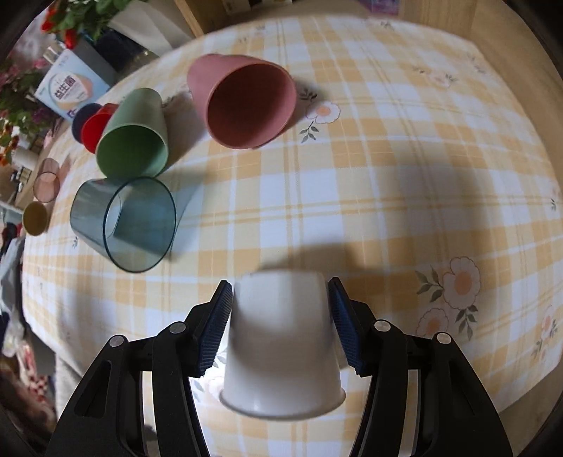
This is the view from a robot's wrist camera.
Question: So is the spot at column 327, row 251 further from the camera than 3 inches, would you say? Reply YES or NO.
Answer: YES.

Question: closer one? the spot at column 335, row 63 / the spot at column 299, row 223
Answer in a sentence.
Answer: Of the spot at column 335, row 63 and the spot at column 299, row 223, nearest the camera position is the spot at column 299, row 223.

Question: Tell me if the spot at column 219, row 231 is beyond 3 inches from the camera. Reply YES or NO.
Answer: YES.

